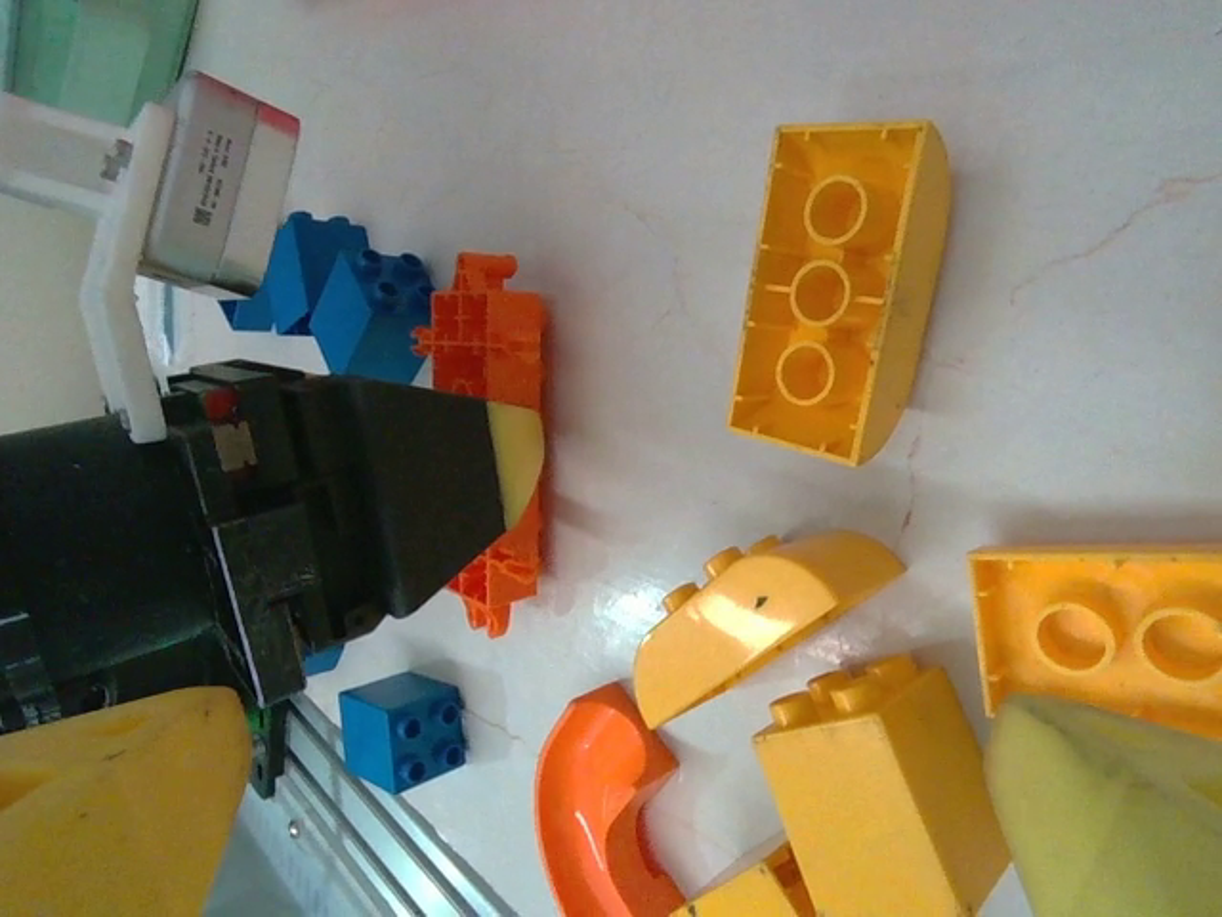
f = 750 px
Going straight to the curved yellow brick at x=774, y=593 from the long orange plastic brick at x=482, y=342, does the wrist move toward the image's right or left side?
Right
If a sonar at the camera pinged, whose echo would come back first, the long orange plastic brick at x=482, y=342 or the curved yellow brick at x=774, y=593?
The curved yellow brick
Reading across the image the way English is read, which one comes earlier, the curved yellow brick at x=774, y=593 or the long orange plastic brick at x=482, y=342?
The long orange plastic brick
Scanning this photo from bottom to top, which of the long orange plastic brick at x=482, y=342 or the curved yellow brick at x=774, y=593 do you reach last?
The long orange plastic brick
